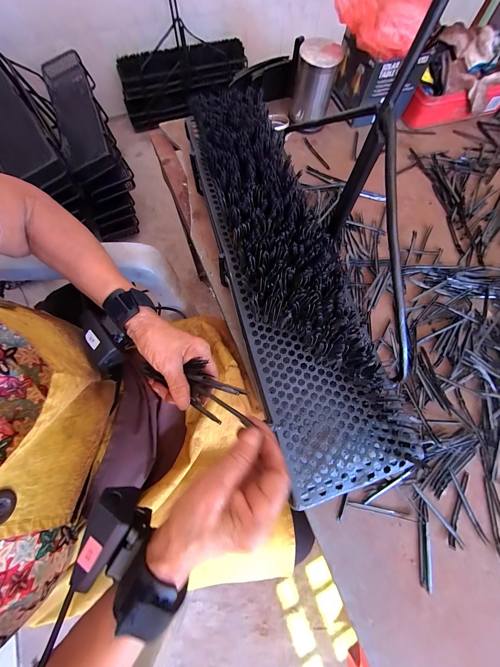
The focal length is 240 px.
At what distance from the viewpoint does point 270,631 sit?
0.688m

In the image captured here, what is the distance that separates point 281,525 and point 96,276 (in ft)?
1.356

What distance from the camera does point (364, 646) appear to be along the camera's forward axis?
273mm

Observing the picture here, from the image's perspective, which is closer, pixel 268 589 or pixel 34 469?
pixel 34 469

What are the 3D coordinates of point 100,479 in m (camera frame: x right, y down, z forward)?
(-0.172, 0.168, 0.277)

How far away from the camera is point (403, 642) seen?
0.916 feet

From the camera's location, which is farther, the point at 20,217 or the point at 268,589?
the point at 268,589

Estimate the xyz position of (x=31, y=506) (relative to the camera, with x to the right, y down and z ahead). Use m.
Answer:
(-0.185, 0.146, 0.203)

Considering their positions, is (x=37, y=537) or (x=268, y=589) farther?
(x=268, y=589)

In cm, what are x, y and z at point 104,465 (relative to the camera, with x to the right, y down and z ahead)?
(-16.9, 15.4, 27.9)

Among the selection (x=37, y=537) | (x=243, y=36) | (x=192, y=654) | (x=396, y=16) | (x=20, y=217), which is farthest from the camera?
(x=243, y=36)

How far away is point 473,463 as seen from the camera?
13.38 inches

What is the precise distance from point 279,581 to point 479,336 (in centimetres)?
85.3

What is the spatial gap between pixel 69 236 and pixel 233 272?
0.186 m

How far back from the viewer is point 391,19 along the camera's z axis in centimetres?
42.4

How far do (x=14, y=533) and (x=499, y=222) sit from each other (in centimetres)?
81.4

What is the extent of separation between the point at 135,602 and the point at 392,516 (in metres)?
0.315

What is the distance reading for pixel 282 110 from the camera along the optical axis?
533 millimetres

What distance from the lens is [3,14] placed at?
2.801ft

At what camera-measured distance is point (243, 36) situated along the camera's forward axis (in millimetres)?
1107

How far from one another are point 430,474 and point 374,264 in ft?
1.071

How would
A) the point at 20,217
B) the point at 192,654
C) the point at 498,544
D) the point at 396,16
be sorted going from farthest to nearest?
1. the point at 192,654
2. the point at 396,16
3. the point at 498,544
4. the point at 20,217

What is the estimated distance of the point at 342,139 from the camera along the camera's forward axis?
529mm
